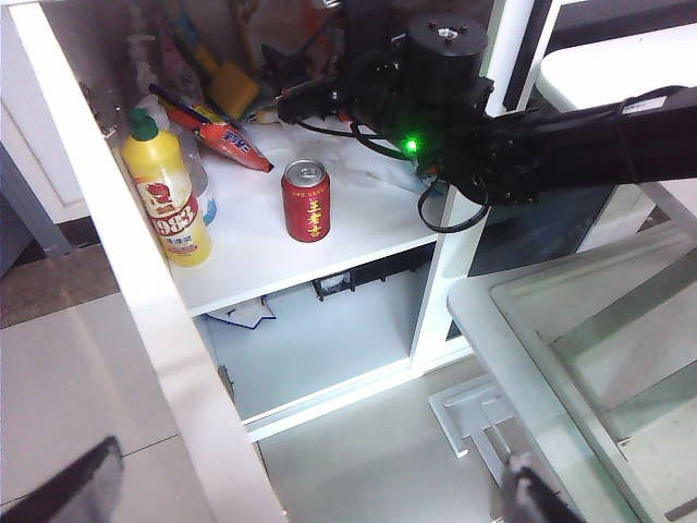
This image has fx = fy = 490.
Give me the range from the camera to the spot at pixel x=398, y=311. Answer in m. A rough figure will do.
1.14 m.
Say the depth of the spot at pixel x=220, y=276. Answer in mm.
691 mm.
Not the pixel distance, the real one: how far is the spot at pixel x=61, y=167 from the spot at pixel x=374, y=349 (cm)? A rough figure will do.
80 cm.
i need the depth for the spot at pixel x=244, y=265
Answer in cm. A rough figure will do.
70 cm.
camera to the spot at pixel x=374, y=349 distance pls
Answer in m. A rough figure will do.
1.08 m.
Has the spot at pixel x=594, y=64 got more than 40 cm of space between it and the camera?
Yes.
